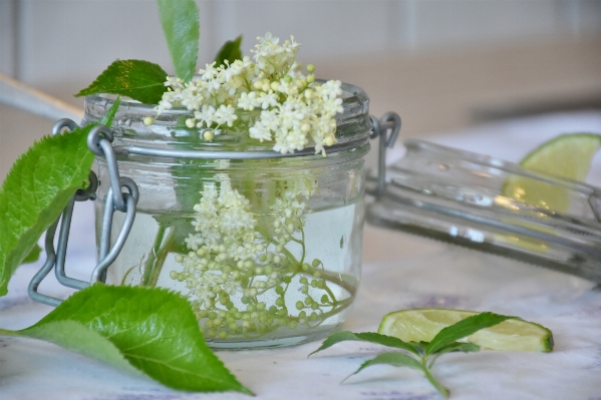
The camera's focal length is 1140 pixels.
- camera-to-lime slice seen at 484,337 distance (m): 0.366
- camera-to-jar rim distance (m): 0.338
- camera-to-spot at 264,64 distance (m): 0.343
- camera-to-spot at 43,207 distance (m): 0.332
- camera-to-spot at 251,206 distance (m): 0.343
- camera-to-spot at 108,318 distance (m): 0.323
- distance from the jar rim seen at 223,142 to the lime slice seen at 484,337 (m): 0.106
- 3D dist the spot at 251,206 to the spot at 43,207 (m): 0.061
